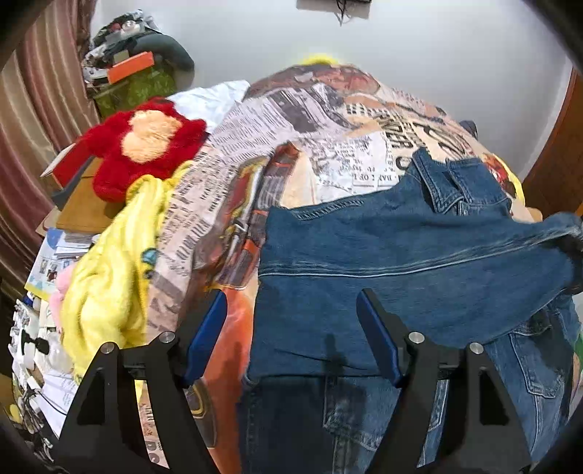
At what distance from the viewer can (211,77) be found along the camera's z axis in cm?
121.8

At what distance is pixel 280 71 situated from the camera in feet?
1.871

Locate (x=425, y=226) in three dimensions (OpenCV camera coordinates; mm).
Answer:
(171, -10, 252)

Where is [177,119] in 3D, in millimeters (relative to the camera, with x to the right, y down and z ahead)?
(-263, -262, 414)

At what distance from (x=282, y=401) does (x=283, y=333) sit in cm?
6.7

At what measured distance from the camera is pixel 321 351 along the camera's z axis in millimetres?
186

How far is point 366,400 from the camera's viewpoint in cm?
15.1

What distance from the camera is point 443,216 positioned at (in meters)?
0.251

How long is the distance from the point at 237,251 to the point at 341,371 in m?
0.186

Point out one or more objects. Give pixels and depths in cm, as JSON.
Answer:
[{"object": "newsprint-pattern blanket", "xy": [291, 139], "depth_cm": 37.4}, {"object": "denim jacket", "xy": [419, 263], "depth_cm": 22.5}]

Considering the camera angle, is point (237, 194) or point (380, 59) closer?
point (237, 194)

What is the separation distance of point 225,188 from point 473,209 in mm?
365

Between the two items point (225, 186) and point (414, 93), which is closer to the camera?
point (225, 186)

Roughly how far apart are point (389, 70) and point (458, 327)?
5.018 feet

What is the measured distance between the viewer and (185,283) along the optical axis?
0.232 m

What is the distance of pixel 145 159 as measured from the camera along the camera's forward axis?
0.344m

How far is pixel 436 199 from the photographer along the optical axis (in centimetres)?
25.2

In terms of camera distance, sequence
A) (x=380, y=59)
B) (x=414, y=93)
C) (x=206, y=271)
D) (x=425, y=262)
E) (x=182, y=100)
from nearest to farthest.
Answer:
1. (x=425, y=262)
2. (x=206, y=271)
3. (x=182, y=100)
4. (x=380, y=59)
5. (x=414, y=93)
